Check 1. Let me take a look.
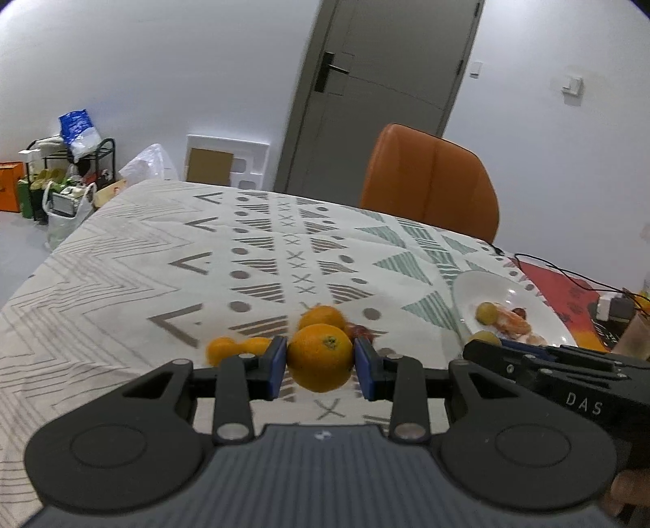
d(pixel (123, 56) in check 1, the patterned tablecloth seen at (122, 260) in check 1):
1668 mm.
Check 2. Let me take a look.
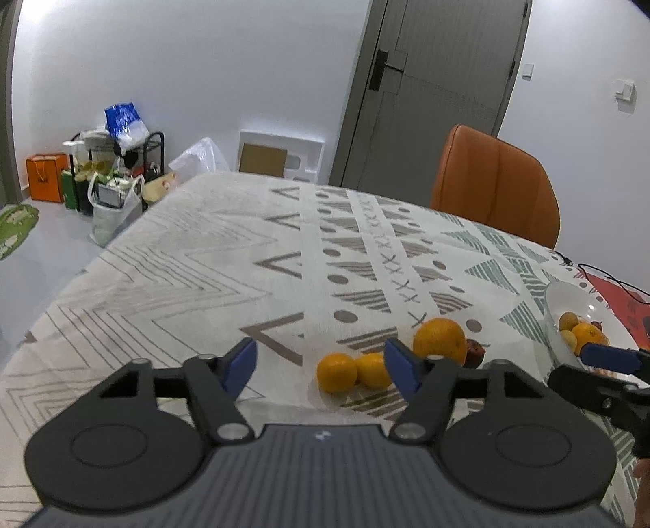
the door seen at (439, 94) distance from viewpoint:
1330 mm.
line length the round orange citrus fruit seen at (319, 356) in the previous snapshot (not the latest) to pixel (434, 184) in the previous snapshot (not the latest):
788 mm.
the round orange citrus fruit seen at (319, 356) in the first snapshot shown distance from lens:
129 mm.
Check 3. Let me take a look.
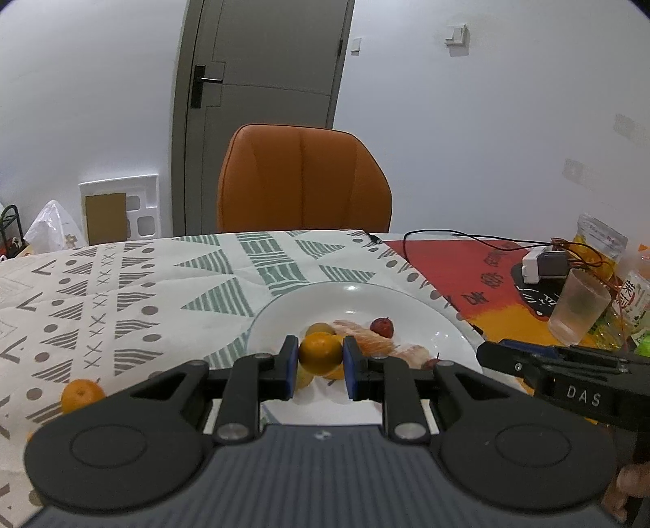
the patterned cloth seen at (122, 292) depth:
291 mm.
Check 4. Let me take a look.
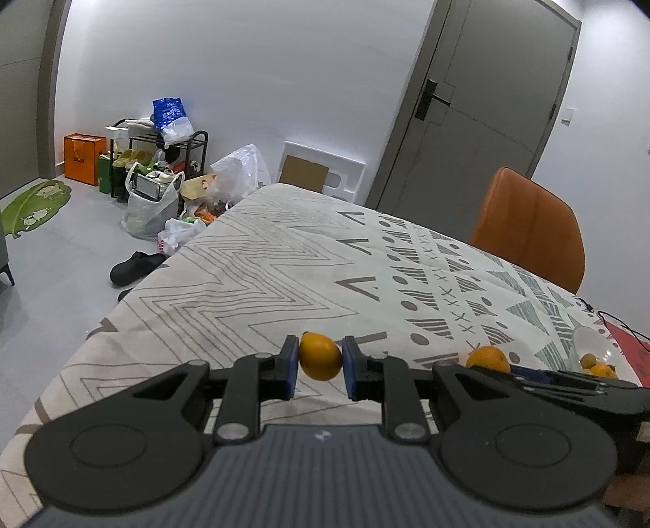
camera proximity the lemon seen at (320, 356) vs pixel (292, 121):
The lemon seen at (320, 356).
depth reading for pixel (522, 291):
392 mm.
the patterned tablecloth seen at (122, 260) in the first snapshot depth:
255 mm.
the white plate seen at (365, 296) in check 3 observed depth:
317 mm.
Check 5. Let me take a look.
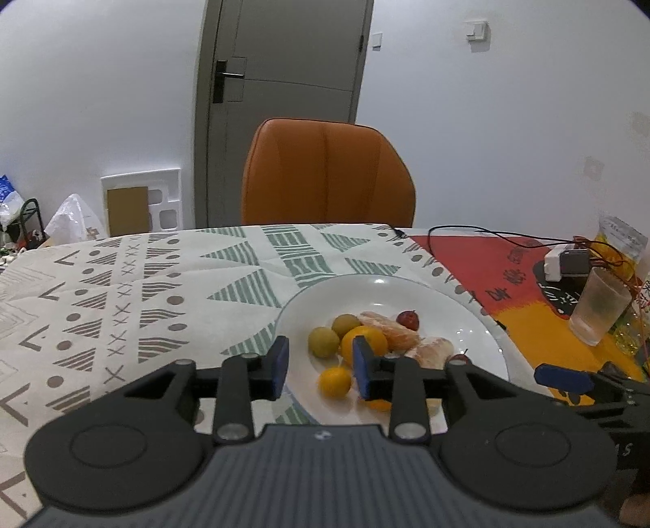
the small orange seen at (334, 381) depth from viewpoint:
218 mm.
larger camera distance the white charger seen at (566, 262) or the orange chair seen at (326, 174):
The orange chair.
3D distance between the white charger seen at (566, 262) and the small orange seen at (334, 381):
523 mm.
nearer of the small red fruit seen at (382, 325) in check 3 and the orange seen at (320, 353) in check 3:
The orange.
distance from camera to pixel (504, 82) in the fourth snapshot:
1185 mm.
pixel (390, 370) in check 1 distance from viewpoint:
103 mm.
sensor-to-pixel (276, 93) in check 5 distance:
1370 mm.
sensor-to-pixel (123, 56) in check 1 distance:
1054 mm.
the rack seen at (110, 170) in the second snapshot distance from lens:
1281 mm.
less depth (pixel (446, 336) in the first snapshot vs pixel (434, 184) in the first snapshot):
Pixel (446, 336) in the first snapshot.
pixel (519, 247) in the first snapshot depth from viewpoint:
1031 mm.
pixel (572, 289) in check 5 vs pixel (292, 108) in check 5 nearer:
Pixel (572, 289) in check 5.
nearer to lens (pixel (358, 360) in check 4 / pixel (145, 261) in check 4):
Pixel (358, 360) in check 4.
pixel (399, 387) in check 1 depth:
82 mm.
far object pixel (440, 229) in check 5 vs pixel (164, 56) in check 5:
Pixel (164, 56) in check 5.
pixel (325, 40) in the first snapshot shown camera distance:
1220 mm.
